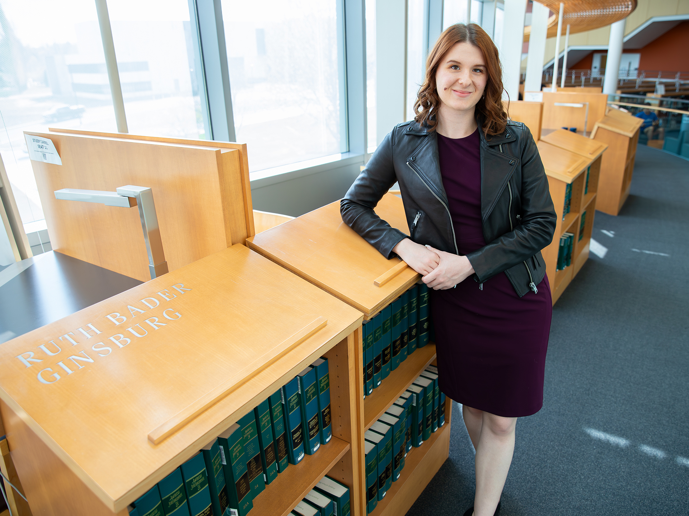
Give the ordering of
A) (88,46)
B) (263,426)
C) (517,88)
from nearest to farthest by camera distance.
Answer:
(263,426), (88,46), (517,88)

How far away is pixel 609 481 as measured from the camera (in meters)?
1.89

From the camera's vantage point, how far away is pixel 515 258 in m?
1.38

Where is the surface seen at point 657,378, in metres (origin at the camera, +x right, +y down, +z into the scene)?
(1.78, 0.69, 2.53)

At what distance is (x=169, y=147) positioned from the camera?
4.03ft

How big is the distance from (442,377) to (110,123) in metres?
2.20

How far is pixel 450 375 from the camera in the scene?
1.59m

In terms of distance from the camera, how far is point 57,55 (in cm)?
219

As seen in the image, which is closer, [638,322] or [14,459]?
[14,459]

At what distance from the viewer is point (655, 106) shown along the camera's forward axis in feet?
26.3

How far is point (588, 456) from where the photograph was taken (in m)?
2.02

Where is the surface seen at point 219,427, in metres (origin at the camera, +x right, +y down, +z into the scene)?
(-0.21, 0.29, 0.76)

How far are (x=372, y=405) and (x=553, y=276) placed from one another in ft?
7.50

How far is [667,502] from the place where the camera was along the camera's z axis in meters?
1.78

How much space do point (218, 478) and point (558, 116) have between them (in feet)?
16.8

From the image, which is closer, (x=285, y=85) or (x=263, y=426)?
(x=263, y=426)

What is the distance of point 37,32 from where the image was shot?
2088 mm

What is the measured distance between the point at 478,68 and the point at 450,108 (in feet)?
0.45

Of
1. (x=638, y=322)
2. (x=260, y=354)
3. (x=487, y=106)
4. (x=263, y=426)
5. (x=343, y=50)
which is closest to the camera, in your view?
(x=260, y=354)

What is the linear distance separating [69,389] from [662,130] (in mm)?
10438

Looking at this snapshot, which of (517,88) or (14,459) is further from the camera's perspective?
(517,88)

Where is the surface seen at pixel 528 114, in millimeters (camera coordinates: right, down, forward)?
(1419, -1109, 3428)

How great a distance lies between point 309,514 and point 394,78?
3834mm
